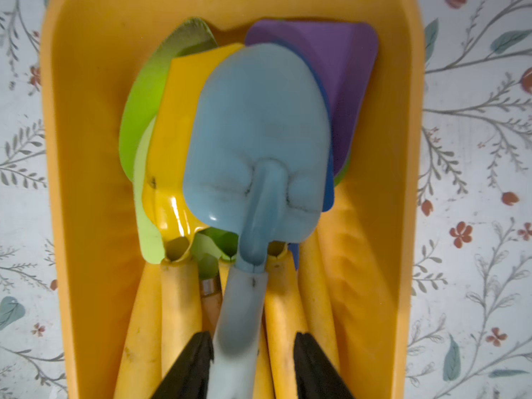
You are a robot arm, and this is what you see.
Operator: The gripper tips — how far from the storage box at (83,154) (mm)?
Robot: Around 121 millimeters
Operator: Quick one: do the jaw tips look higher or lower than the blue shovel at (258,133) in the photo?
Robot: Lower
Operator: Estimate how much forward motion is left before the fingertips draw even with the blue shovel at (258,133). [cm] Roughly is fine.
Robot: Around 5 centimeters
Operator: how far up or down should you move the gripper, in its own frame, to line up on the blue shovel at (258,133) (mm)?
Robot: 68 millimeters up
